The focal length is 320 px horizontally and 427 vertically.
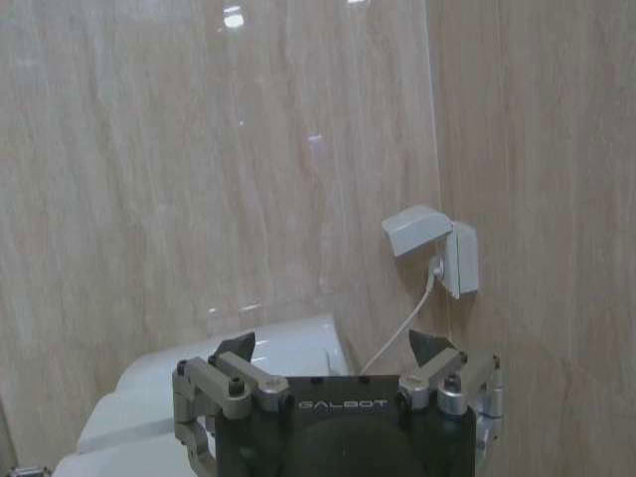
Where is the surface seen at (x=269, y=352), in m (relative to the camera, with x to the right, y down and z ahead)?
(-0.085, 0.137, 0.534)

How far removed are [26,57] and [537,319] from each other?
0.933m

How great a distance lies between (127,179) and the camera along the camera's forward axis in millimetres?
637

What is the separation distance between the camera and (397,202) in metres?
0.683

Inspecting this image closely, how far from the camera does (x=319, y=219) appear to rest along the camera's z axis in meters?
0.684

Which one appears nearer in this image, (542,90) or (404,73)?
(542,90)

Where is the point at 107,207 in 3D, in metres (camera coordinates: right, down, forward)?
(-0.429, -0.053, 0.642)

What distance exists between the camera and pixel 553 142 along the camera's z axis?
1.253 ft

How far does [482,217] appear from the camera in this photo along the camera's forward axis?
0.538m

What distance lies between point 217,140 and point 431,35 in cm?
46.8

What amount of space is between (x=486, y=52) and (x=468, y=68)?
0.166 ft

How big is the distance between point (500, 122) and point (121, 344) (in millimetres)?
779

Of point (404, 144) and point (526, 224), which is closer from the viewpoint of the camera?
point (526, 224)

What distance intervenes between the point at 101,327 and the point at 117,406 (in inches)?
9.99

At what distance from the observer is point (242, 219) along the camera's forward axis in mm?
669

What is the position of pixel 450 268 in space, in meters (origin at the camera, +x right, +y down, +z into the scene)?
(0.229, 0.035, 0.567)

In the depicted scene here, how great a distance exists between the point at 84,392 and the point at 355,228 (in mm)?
637

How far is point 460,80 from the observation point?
56.7cm

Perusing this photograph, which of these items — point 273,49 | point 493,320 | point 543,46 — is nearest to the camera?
point 543,46

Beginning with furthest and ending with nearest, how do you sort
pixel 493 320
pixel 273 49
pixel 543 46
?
pixel 273 49 → pixel 493 320 → pixel 543 46

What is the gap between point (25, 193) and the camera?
24.65 inches

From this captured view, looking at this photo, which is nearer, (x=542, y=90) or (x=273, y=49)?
(x=542, y=90)

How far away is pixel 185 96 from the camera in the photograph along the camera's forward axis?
2.075 feet
